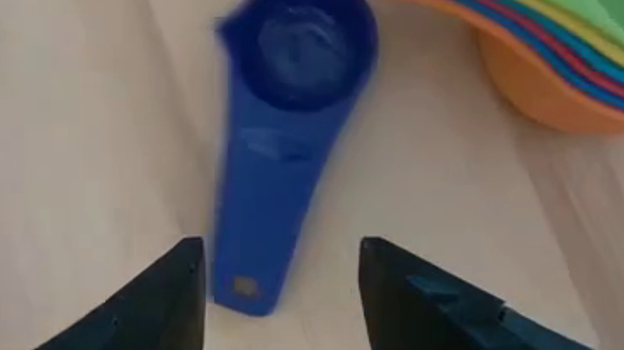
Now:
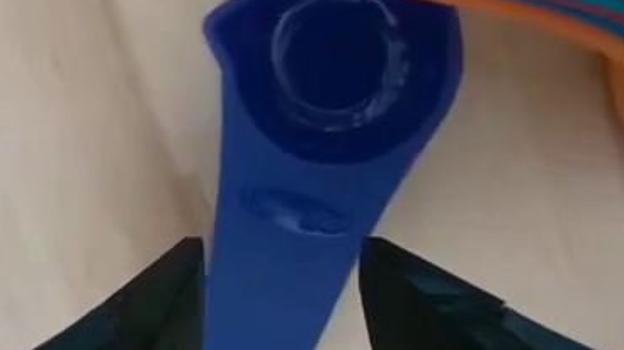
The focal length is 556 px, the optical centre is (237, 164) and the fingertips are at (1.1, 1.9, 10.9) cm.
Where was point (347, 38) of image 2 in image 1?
[305, 35]
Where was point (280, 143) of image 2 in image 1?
[266, 100]
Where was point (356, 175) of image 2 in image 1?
[314, 120]
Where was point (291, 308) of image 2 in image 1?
[277, 219]
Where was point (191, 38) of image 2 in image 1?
[204, 40]
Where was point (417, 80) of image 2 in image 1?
[350, 57]
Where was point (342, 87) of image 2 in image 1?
[303, 66]
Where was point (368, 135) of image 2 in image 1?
[319, 90]
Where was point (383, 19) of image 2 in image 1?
[325, 22]
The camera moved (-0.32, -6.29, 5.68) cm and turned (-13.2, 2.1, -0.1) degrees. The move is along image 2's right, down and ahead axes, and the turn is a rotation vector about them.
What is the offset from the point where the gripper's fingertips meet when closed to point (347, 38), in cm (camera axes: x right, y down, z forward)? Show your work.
In image 1: (305, 35)
Lens distortion: small
Corrected for the turn = (305, 35) rotated by (13.2, -2.1, 0.1) degrees = (290, -109)
Disparity in y = -109 - 38 = -147 px
Pixels from centre = -109 - 164 = -273 px
Depth = (focal length × move down - pixels from centre × move ahead) / disparity = (556 × (-6.29) - (-273) × 5.68) / (-147) = (-3497.24 - (-1550.64)) / (-147) = -1946.6 / (-147) = 13.2 cm
Right of the camera = (x - centre x) × depth / focal length = (347 - 237) × 13.2 / 556 = 2.6 cm
Down from the camera = (y - centre y) × depth / focal length = (38 - 164) × 13.2 / 556 = -3.0 cm
From the fingertips = (right, down, depth) - fingertips = (2.6, -3.0, 13.2) - (1.1, 1.9, 10.9) = (1.5, -4.9, 2.3) cm
If I closed now, would that point be between the fingertips? no
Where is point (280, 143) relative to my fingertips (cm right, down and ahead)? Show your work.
In image 1: (266, 100)
Lens distortion: small
Corrected for the turn = (266, 100) rotated by (13.2, -2.1, 0.1) degrees = (247, -36)
Disparity in y = -36 - 143 = -179 px
Pixels from centre = -36 - 164 = -200 px
Depth = (focal length × move down - pixels from centre × move ahead) / disparity = (556 × (-6.29) - (-200) × 5.68) / (-179) = (-3497.24 - (-1136)) / (-179) = -2361.24 / (-179) = 13.2 cm
Right of the camera = (x - centre x) × depth / focal length = (280 - 237) × 13.2 / 556 = 1.0 cm
Down from the camera = (y - centre y) × depth / focal length = (143 - 164) × 13.2 / 556 = -0.5 cm
From the fingertips = (right, down, depth) - fingertips = (1.0, -0.5, 13.2) - (1.1, 1.9, 10.9) = (-0.1, -2.4, 2.3) cm
If I closed now, would that point be between the fingertips? no
